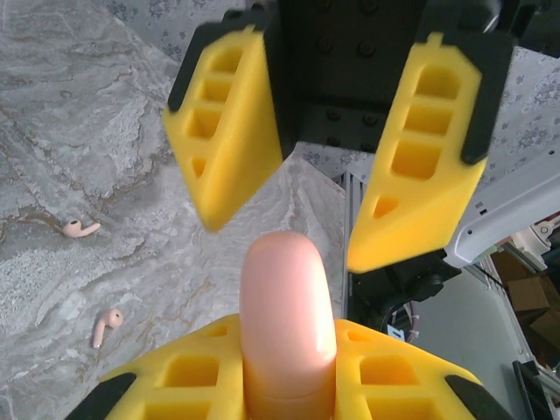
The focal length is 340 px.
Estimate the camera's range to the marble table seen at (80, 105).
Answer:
Roughly 40.2cm
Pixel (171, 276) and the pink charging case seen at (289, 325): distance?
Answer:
Roughly 30.5cm
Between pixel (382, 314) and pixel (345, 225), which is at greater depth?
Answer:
Pixel (345, 225)
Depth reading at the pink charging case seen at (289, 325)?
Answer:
Roughly 6.7cm
